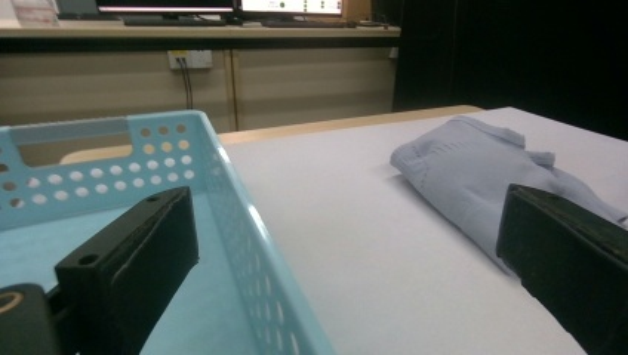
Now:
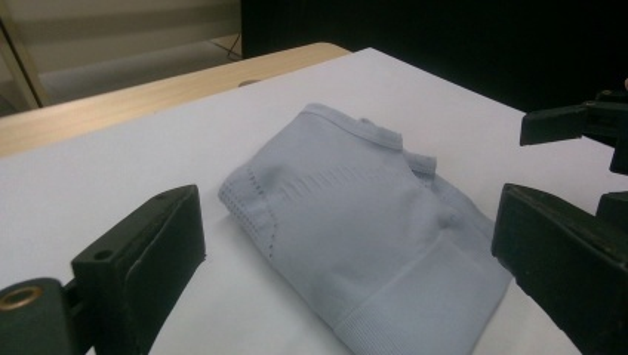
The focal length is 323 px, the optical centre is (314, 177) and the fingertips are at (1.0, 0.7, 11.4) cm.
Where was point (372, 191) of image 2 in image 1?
[496, 156]
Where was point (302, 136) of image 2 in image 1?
[450, 130]
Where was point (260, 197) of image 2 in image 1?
[418, 157]
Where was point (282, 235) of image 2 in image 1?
[431, 172]
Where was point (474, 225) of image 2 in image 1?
[587, 199]
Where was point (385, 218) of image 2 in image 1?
[504, 170]
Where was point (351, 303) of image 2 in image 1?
[474, 204]
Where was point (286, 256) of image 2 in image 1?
[432, 183]
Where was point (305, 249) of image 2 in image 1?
[446, 177]
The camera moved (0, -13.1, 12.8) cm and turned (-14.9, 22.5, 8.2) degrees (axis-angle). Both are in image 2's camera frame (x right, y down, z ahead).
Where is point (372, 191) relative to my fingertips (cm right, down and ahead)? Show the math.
In image 1: (496, 156)
Lens distortion: small
With the camera's turn undone = (496, 156) rotated by (14.9, -22.5, -8.2) degrees = (348, 60)
Shift in y = 60 - 191 = -131 px
Pixels from centre = 60 - 177 = -117 px
Depth = (focal length * move down - pixels from centre * move ahead) / shift = (323 * (-13.1) - (-117) * 12.8) / (-131) = (-4231.3 - (-1497.6)) / (-131) = -2733.7 / (-131) = 20.9 cm
Right of the camera = (x - centre x) * depth / focal length = (372 - 314) * 20.9 / 323 = 3.8 cm
Down from the camera = (y - centre y) * depth / focal length = (191 - 177) * 20.9 / 323 = 0.9 cm
Offset = (right, down, depth) - fingertips = (3.8, 0.9, 20.9) - (1.0, 0.7, 11.4) = (2.8, 0.2, 9.5) cm
Would the fingertips close on that exact spot? no
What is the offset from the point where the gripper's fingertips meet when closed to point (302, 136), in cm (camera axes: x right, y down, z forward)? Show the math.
In image 1: (450, 130)
Lens distortion: small
With the camera's turn undone = (450, 130) rotated by (14.9, -22.5, -8.2) degrees = (307, 35)
Shift in y = 35 - 136 = -101 px
Pixels from centre = 35 - 177 = -142 px
Depth = (focal length * move down - pixels from centre * move ahead) / shift = (323 * (-13.1) - (-142) * 12.8) / (-101) = (-4231.3 - (-1817.6)) / (-101) = -2413.7 / (-101) = 23.9 cm
Right of the camera = (x - centre x) * depth / focal length = (302 - 314) * 23.9 / 323 = -0.9 cm
Down from the camera = (y - centre y) * depth / focal length = (136 - 177) * 23.9 / 323 = -3.0 cm
Offset = (right, down, depth) - fingertips = (-0.9, -3.0, 23.9) - (1.0, 0.7, 11.4) = (-1.9, -3.7, 12.5) cm
Would the fingertips close on that exact spot? no
